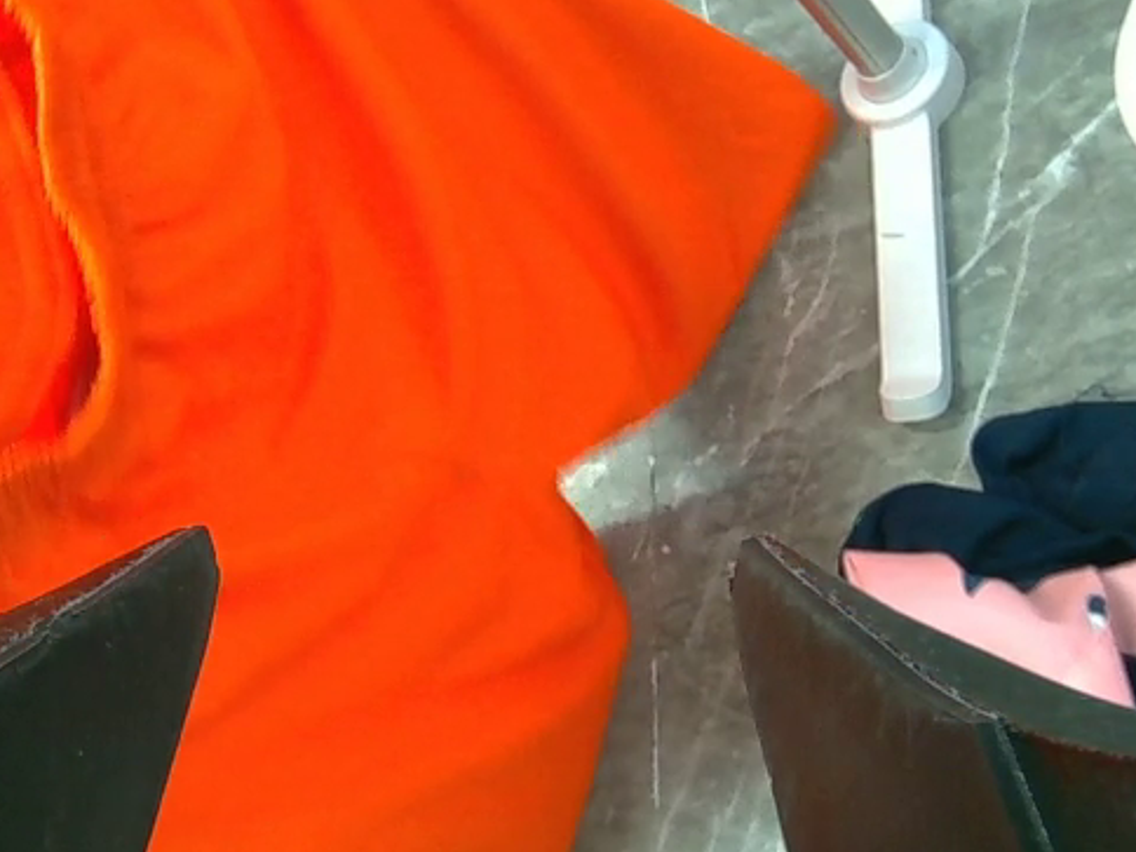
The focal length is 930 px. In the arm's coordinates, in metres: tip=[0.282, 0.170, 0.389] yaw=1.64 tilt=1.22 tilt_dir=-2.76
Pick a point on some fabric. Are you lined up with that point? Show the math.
Fabric: at (383, 200)
Where the gripper would land, going straight down: (1022, 621)
Error right in the picture ≈ -0.138 m
Error up in the picture ≈ 0.151 m
Picture right, in the arm's axes = (cos(yaw), sin(yaw)) = (cos(1.64), sin(1.64)) = (-0.069, 0.998)
Picture up, in the arm's axes = (-sin(yaw), cos(yaw)) = (-0.998, -0.069)
Move = error right × picture right + error up × picture up = -0.138 × (-0.069, 0.998) + 0.151 × (-0.998, -0.069) = (-0.141, -0.148) m
New position = tip + move = (0.282, 0.170) + (-0.141, -0.148) = (0.141, 0.022) m
Length of the move = √((-0.141)² + (-0.148)²) = 0.204 m
Lined up (within 0.02 m)? 0.204 ≥ 0.02, so no
